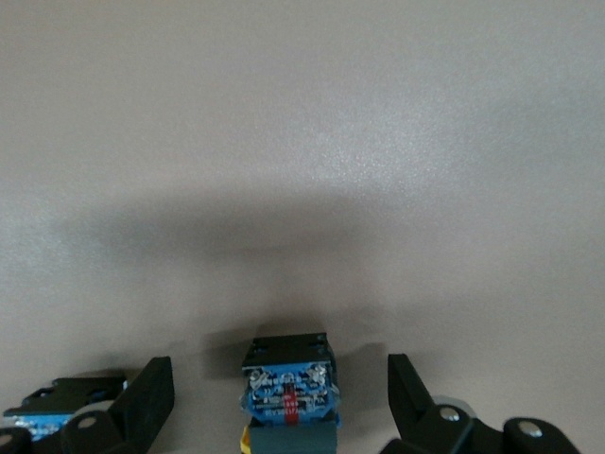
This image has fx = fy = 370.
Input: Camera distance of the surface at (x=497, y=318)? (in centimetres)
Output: I'd say 15.7 centimetres.
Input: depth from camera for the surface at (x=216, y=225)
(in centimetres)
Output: The surface at (x=216, y=225) sits about 15.6 centimetres away.
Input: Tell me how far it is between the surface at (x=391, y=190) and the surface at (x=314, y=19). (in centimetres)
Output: It's about 7.7 centimetres.
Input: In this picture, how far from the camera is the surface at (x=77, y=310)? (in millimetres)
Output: It's about 160 millimetres away.
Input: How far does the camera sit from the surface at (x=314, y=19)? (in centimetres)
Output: The depth is 14.7 centimetres.
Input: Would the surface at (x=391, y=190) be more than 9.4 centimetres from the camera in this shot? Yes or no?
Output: yes
